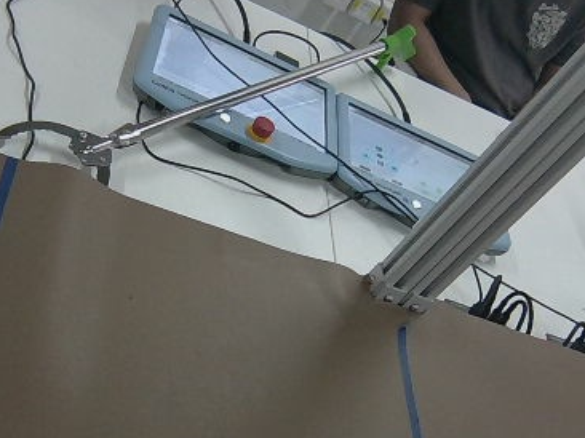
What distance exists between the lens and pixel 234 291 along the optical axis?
2.181ft

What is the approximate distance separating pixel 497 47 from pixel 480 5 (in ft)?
0.355

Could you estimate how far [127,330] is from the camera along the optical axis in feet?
1.893

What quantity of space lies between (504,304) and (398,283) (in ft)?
0.905

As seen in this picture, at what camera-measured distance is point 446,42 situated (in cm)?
176.0

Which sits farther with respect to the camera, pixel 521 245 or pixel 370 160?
pixel 521 245

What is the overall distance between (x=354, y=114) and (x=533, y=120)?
556mm

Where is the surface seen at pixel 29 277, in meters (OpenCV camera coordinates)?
(-0.203, 0.045, 0.564)

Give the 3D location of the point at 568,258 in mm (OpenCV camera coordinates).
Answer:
(455, 66, 1253)

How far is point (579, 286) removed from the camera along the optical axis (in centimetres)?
121.0

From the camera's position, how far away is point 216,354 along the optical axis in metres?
0.606

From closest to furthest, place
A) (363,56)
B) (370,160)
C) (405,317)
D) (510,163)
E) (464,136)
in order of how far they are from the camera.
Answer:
(510,163), (405,317), (370,160), (363,56), (464,136)

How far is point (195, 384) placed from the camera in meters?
0.574

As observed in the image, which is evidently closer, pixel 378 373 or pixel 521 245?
pixel 378 373

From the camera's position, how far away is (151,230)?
663mm

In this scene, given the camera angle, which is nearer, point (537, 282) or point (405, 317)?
point (405, 317)

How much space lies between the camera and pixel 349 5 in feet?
8.587

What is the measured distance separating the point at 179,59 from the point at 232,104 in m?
0.105

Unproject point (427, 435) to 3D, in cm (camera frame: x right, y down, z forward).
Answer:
(12.2, 19.5, 66.4)

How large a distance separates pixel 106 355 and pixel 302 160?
1.674 ft

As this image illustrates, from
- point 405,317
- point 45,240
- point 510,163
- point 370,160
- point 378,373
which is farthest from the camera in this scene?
point 370,160

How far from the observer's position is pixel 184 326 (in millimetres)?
609

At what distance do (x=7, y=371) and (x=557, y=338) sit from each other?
2.629 feet
